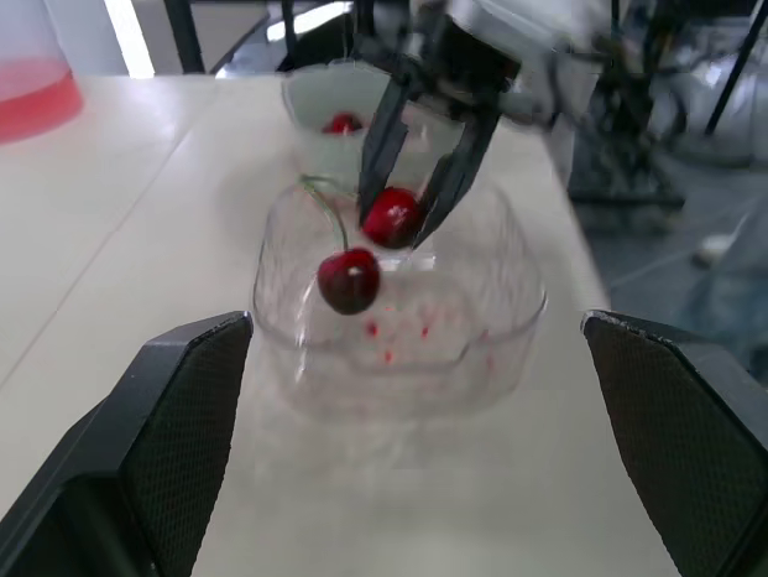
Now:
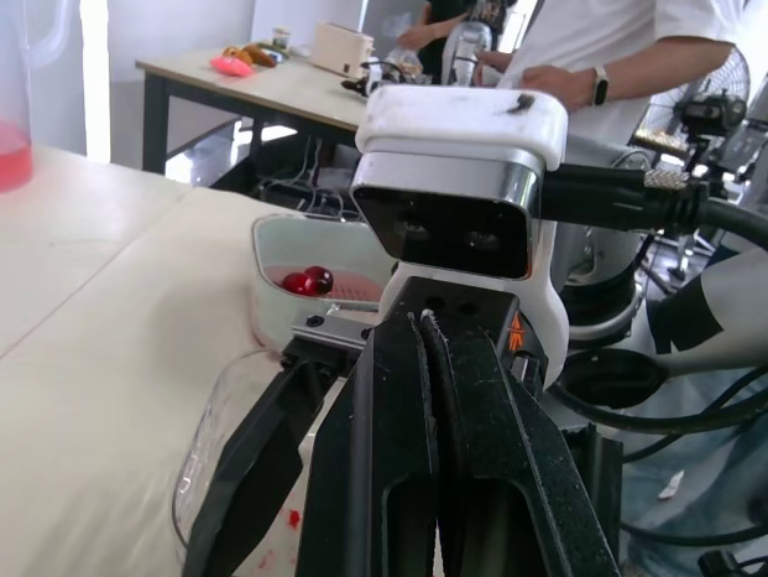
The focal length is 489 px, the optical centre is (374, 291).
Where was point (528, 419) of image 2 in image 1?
on the gripper
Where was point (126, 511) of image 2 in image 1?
hidden
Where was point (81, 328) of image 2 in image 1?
[157, 213]
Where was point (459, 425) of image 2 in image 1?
on the gripper
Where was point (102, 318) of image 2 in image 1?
[172, 202]
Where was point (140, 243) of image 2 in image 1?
[191, 136]
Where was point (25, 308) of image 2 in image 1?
[109, 207]
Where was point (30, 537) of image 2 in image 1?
hidden
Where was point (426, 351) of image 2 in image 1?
on the gripper
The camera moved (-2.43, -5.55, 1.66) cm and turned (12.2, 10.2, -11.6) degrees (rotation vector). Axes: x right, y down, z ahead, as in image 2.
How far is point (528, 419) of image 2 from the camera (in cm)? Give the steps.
In image 1: it moves with the camera, so can't triangulate
Depth by eye ≈ 6.5 cm
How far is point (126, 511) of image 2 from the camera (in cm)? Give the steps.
In image 1: hidden, so can't triangulate
Depth by eye ≈ 26.7 cm
